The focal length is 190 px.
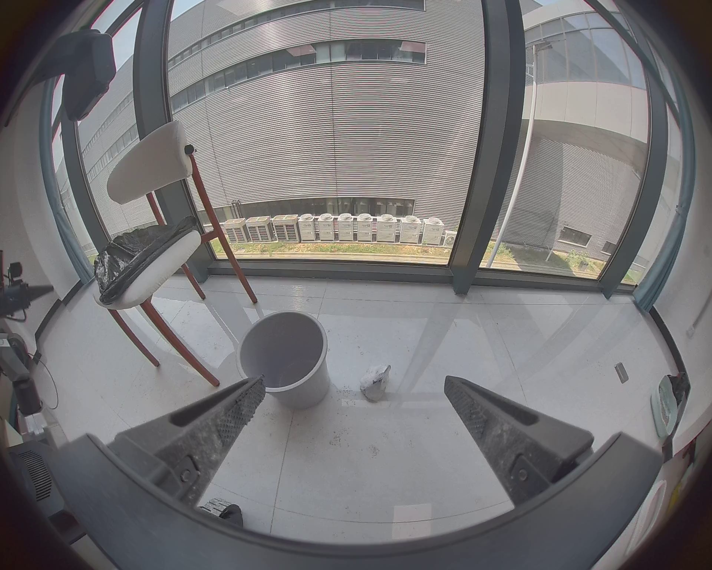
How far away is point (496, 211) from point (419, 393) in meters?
0.689

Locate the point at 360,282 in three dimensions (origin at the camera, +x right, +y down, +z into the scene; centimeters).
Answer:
(2.5, -1.2, 93.7)

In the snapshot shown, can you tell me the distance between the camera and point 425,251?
0.902m

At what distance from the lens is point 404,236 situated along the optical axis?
2.841 ft

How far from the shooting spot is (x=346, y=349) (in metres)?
0.661

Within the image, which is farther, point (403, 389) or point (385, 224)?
point (385, 224)

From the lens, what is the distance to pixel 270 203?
807 mm

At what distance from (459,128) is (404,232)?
496 mm

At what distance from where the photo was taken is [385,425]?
1.498 feet

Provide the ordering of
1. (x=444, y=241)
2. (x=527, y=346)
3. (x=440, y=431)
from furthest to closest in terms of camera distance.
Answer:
(x=444, y=241) > (x=527, y=346) > (x=440, y=431)

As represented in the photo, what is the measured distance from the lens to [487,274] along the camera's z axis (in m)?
0.867

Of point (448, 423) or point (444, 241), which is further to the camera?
point (444, 241)

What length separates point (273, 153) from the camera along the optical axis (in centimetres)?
66.2

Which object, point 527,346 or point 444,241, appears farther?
point 444,241

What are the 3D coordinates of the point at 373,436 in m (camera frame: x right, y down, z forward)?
(0.049, 0.403, 0.435)

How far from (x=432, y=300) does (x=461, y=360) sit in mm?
304

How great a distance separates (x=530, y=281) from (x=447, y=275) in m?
0.515

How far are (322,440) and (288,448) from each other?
9.6 centimetres

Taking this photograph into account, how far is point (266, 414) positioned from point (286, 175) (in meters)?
0.881

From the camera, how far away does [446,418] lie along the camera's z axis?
45.2 cm

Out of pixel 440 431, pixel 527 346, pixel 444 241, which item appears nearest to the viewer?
pixel 440 431

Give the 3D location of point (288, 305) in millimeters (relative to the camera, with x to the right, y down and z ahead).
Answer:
(-296, 91, 830)

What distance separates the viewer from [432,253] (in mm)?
908
